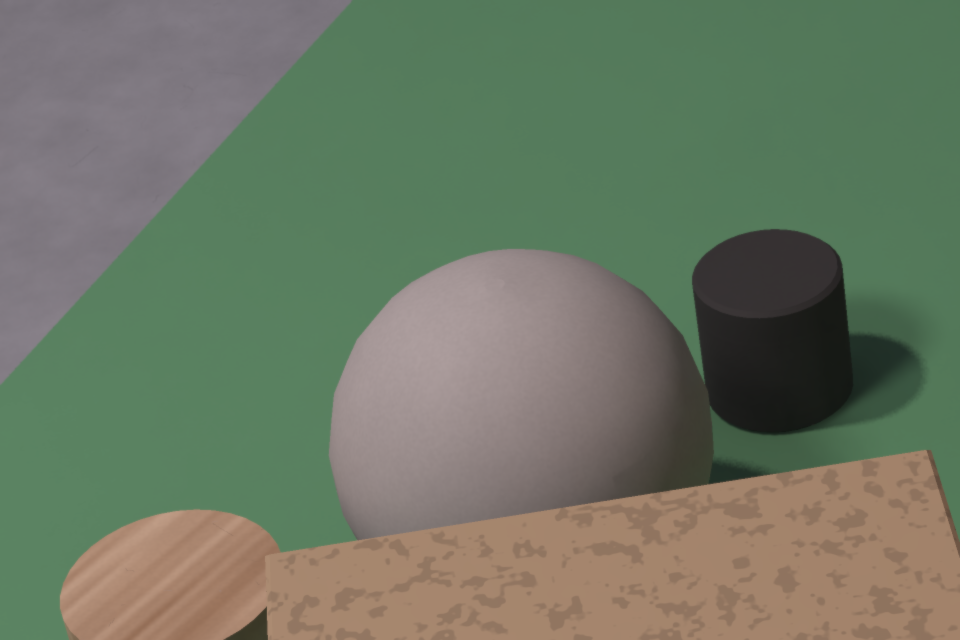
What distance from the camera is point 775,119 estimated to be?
0.702 metres

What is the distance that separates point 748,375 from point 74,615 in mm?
137

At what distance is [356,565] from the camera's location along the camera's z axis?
0.468m

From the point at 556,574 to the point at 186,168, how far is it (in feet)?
5.616

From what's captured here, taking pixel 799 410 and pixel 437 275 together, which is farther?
pixel 799 410

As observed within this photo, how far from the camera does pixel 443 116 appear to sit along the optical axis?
2.368 feet

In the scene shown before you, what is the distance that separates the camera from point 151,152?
217.6 cm

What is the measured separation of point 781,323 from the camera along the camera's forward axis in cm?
59.8

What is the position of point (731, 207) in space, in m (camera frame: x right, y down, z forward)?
(0.052, -0.023, 0.677)

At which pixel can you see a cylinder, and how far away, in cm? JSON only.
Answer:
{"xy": [773, 330], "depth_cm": 59.9}

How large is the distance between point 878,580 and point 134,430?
230mm

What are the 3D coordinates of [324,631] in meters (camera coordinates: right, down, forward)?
(-0.022, 0.044, 0.457)

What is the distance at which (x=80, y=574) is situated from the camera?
1.831 ft

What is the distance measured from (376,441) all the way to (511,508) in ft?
0.087

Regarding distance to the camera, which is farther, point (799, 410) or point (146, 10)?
point (146, 10)

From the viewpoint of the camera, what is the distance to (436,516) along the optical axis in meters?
0.541

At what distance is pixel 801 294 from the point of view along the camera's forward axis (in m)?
0.600

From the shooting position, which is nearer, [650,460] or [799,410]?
[650,460]
